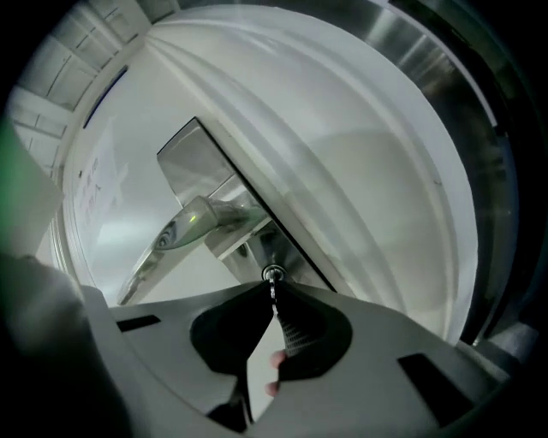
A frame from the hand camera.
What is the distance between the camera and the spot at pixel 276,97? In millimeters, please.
81 millimeters.
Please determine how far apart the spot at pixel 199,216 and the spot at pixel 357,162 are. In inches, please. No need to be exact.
4 inches.
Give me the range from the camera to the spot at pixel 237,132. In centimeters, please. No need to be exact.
10 centimeters.
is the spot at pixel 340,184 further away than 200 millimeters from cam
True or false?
False.
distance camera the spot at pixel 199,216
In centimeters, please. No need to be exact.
6 centimeters.
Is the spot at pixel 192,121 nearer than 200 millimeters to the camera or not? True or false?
True.
